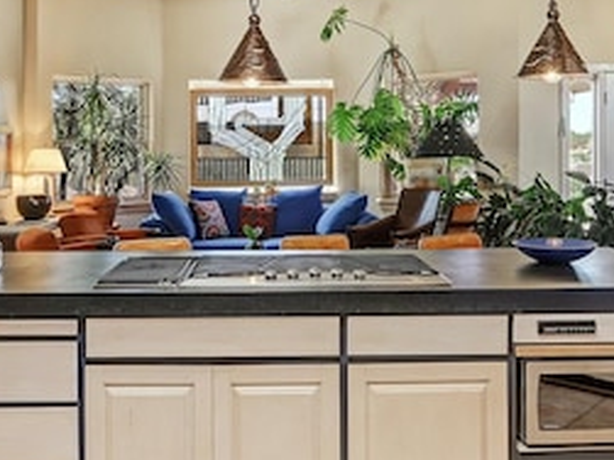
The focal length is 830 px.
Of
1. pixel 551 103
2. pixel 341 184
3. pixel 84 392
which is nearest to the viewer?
pixel 84 392

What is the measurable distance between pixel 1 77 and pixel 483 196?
166 inches

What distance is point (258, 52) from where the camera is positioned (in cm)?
342

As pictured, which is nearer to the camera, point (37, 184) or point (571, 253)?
point (571, 253)

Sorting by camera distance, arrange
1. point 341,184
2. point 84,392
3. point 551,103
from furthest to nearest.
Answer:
point 341,184
point 551,103
point 84,392

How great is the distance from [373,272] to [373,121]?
15.4 feet

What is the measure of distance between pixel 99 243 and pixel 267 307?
11.8 ft

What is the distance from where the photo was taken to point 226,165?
8.62 meters

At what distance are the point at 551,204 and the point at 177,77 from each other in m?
4.40

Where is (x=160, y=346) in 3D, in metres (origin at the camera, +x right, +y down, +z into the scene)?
(-0.48, 0.37, 2.71)

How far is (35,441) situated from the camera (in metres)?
2.72

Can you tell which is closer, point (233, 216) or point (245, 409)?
point (245, 409)

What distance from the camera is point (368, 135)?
760 centimetres

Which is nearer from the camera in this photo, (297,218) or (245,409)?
(245,409)

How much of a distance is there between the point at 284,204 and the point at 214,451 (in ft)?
17.6

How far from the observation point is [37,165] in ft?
23.8

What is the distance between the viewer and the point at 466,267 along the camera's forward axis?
3.17 meters

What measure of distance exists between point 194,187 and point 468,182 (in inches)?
119

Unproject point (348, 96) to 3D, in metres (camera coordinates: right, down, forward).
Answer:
(0.42, -1.36, 8.29)

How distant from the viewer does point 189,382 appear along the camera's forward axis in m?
2.73

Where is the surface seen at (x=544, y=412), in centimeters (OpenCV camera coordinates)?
(76, 58, 277)

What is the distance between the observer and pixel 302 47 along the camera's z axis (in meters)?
8.38

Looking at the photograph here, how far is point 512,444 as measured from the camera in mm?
2790
